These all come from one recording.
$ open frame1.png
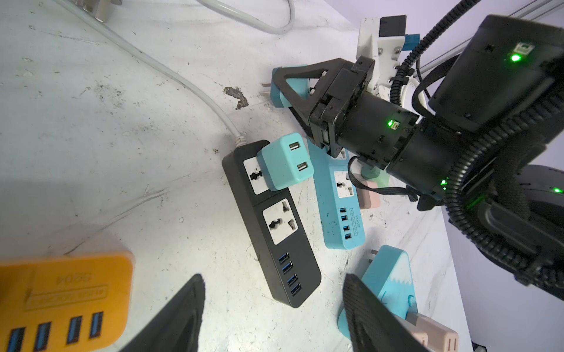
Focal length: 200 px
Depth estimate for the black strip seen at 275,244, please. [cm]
19.3
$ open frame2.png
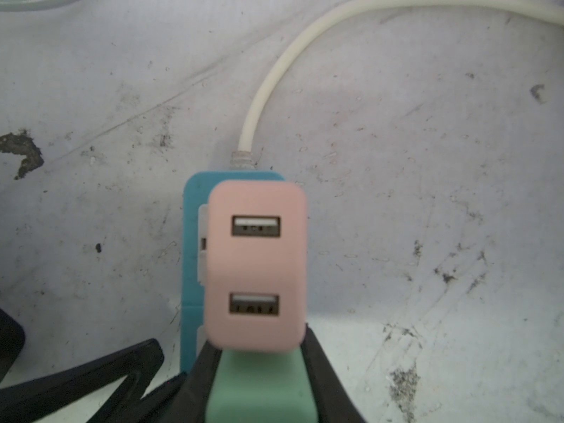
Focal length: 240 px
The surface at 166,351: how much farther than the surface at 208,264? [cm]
7.2
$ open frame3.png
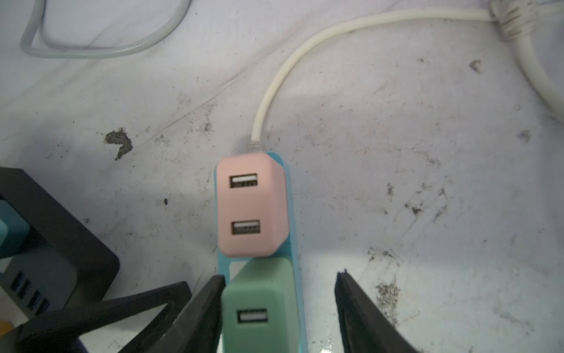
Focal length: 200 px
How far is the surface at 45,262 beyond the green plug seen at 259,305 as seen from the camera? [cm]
7.0
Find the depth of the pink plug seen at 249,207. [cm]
8.2
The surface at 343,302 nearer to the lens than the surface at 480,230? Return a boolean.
true
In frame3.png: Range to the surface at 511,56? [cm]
14.4
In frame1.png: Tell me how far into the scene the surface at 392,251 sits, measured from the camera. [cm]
28.8
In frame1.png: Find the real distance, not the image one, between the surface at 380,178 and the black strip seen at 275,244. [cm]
23.6
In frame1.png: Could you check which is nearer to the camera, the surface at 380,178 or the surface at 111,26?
surface at 111,26
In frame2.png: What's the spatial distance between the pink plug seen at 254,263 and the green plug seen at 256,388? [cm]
2.9
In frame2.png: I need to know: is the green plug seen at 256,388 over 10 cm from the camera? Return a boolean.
false
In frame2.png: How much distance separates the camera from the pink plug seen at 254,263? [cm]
5.9
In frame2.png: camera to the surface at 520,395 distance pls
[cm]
14.1
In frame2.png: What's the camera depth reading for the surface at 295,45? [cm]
13.3
